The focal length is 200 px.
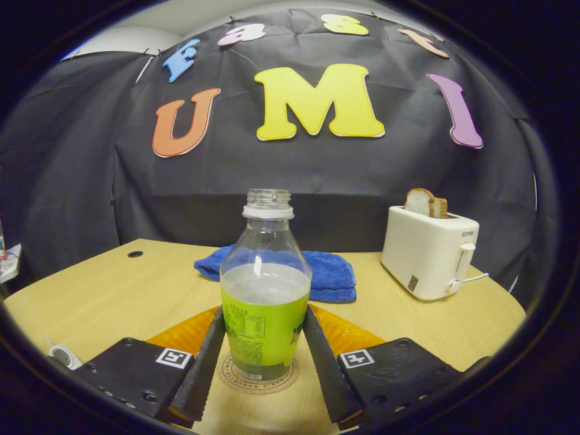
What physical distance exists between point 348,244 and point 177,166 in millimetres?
651

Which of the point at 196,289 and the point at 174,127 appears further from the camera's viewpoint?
the point at 174,127

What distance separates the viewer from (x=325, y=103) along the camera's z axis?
443 millimetres

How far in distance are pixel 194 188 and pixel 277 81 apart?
49.2 centimetres

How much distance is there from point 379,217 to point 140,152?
3.312 ft

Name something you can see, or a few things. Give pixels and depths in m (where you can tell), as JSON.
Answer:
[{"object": "teapot", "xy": [62, 355]}, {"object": "blue towel", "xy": [330, 275], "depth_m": 0.338}, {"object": "round coaster", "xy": [258, 388]}, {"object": "white toaster", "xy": [429, 254], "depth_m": 0.258}, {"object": "clear water bottle", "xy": [265, 314]}, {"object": "wooden table", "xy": [120, 289], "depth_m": 0.258}]

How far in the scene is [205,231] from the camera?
1.996 ft

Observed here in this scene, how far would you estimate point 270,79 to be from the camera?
469 millimetres

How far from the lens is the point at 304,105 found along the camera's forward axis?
1.511 feet

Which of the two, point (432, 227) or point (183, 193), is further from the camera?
point (183, 193)

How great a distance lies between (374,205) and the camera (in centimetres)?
46.3

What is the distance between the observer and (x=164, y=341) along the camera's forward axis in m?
0.065

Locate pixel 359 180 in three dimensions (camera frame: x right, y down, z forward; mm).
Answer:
(178, -104, 459)

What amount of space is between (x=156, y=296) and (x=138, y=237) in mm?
670

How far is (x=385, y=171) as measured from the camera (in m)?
0.435

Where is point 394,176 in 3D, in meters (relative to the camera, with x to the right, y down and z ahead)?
(0.269, -0.117, 0.430)

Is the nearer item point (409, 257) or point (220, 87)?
point (409, 257)

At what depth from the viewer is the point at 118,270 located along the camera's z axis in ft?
1.097
